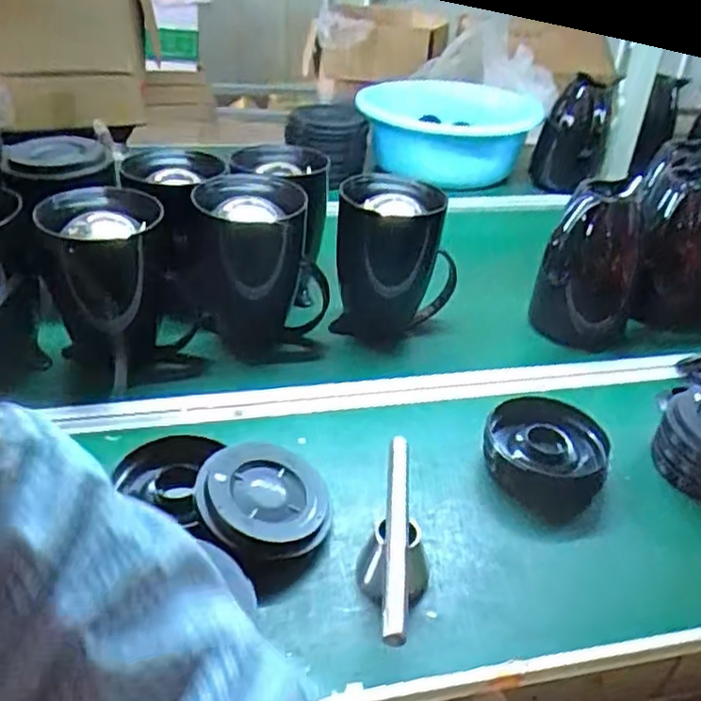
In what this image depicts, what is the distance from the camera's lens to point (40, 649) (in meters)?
0.25

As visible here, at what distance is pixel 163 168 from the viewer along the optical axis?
0.89 metres

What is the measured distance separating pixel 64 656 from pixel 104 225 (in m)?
0.57

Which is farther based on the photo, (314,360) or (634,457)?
(314,360)

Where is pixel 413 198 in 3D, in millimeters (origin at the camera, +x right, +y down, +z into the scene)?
(78, -189, 871)

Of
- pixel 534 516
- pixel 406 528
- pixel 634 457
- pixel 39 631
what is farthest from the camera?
pixel 634 457

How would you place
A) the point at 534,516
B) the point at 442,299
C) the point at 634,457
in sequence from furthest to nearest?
the point at 442,299
the point at 634,457
the point at 534,516

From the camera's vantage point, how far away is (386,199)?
0.88m

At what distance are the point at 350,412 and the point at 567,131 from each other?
909 millimetres

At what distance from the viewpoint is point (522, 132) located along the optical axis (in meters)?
1.45

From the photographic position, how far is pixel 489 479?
2.377 feet

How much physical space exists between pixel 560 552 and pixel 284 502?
0.847ft

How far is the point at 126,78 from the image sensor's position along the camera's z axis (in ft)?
5.50

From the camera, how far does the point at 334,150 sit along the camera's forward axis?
1.39m

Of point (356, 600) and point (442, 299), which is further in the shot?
point (442, 299)

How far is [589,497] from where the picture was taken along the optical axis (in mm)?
684

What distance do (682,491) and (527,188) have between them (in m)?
0.95

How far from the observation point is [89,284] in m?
0.77

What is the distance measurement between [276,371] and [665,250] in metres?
0.59

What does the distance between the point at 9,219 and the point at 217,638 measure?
1.906ft

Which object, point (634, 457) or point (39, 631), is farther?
point (634, 457)

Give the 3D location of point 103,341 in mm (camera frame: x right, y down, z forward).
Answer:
(-292, -11, 828)

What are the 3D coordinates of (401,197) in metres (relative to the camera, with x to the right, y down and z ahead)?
(0.064, -0.191, 0.875)
